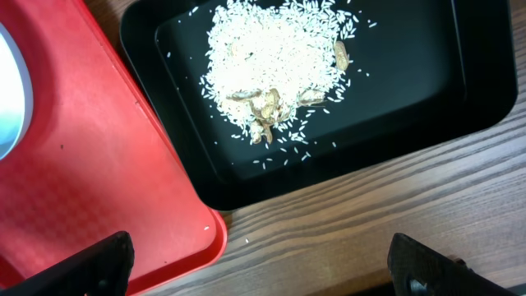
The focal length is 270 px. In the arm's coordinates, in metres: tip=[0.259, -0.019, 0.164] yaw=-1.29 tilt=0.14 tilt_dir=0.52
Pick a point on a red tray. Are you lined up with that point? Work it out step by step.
Red tray: at (94, 180)
Where the gripper would land: (267, 133)
Error right in the picture ≈ -0.189 m
Error up in the picture ≈ -0.059 m
Picture right, in the arm's axes = (cos(yaw), sin(yaw)) = (cos(-1.29), sin(-1.29)) = (0.277, -0.961)
Picture up, in the arm's axes = (-sin(yaw), cos(yaw)) = (0.961, 0.277)
Move = error right · picture right + error up · picture up = -0.189 · (0.277, -0.961) + (-0.059) · (0.961, 0.277) = (-0.109, 0.165) m
Goal = tip + move = (0.259, -0.019) + (-0.109, 0.165) = (0.150, 0.146) m
Distance to move = √((-0.109)² + 0.165²) = 0.198 m
Lined up (within 0.02 m)? 0.198 ≥ 0.02, so no
